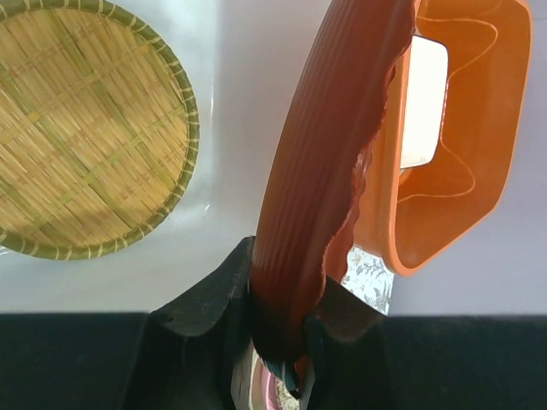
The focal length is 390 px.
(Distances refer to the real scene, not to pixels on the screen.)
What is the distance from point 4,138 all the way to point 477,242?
709mm

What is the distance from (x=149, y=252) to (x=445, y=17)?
0.484 metres

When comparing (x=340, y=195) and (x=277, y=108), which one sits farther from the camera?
(x=277, y=108)

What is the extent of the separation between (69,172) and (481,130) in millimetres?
564

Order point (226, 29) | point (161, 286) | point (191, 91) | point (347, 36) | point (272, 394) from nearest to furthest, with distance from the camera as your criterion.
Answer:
point (347, 36) → point (191, 91) → point (226, 29) → point (161, 286) → point (272, 394)

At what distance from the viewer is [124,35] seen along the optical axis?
26.8cm

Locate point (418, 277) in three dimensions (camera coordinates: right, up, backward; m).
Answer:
(0.291, -0.145, -0.769)

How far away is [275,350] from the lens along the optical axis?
3.74 inches

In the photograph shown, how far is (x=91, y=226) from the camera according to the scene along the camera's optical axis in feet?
0.929

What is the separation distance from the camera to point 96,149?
10.93 inches

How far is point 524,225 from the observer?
632 mm

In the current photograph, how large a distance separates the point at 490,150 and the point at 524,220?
0.497 feet

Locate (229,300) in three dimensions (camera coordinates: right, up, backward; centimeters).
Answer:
(-1.0, -2.1, -8.5)

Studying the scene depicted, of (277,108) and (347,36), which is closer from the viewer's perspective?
(347,36)

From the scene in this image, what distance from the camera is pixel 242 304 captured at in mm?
84

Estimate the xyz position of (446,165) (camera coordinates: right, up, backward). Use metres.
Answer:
(0.279, 0.063, -0.612)

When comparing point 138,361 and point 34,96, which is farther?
point 34,96

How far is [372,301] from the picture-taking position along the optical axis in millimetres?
713

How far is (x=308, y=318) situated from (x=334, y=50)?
0.055 metres

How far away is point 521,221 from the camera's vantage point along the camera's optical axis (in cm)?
63.6

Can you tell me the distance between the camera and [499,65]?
541 millimetres

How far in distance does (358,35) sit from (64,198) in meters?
0.253

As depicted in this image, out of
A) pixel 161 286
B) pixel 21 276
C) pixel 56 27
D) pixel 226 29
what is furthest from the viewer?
pixel 161 286
